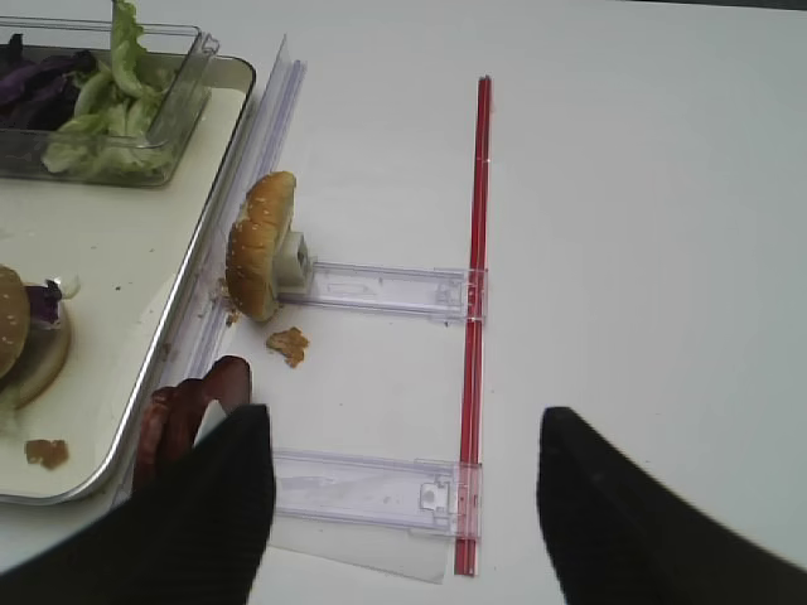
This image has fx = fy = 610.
How far from the tips of my gripper is the burger near (x=34, y=324) (cm)? Return JSON.
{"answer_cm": 30.9}

